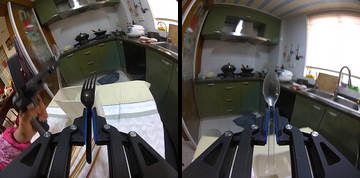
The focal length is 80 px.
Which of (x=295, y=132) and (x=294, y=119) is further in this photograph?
(x=294, y=119)

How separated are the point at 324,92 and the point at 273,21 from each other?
1.920 meters

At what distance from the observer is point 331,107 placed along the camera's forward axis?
60.4 centimetres

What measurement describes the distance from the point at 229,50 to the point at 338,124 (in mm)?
2255

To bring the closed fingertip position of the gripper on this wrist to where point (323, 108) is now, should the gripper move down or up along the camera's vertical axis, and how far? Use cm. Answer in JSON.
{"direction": "down", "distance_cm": 15.0}

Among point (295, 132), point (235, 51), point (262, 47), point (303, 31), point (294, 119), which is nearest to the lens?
point (295, 132)

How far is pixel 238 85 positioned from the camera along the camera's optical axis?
143.2 cm

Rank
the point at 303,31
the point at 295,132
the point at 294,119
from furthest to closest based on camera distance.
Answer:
the point at 303,31 > the point at 294,119 > the point at 295,132

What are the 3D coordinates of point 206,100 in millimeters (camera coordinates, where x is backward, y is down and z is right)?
(-1147, 197, -1137)

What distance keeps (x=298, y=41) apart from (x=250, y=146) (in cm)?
185.9

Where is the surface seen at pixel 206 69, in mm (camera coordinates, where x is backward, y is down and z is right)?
(-1410, -429, -1416)

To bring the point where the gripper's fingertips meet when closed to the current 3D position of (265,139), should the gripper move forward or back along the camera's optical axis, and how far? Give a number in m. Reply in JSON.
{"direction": "back", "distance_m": 0.066}

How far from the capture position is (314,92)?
1.040 meters

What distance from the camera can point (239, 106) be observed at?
5.123 feet

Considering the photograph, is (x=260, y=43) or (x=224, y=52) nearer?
(x=224, y=52)

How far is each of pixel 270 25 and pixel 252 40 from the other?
0.625m

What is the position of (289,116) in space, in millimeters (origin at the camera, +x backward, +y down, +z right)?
(-1082, 371, 246)

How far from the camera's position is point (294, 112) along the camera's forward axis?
100.7 centimetres

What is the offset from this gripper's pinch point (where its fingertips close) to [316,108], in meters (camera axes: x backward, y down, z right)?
(-0.602, 0.155, 0.454)

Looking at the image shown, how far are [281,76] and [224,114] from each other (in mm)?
1304

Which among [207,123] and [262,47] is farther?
[262,47]

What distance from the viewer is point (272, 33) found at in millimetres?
1674

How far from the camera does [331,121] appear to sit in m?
0.597

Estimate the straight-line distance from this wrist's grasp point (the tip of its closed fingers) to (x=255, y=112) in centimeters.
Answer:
180.3

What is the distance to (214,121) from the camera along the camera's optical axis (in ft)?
4.206

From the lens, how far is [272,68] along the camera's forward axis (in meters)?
2.079

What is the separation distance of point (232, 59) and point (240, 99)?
0.962m
